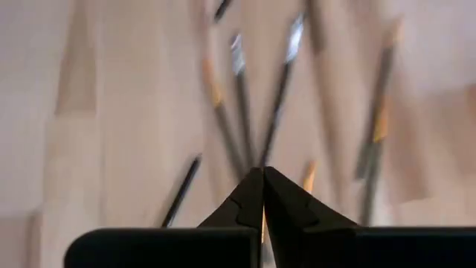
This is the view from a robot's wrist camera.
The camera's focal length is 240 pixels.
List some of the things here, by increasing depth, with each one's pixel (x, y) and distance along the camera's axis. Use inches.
black pencil: [195, 164]; 7.3 in
black paintbrush: [308, 183]; 7.6 in
black pencil: [219, 108]; 7.6 in
black paintbrush: [207, 74]; 7.8 in
black paintbrush: [370, 167]; 7.8 in
black pencil: [238, 58]; 8.0 in
black pencil: [297, 27]; 8.3 in
black pencil: [387, 57]; 8.5 in

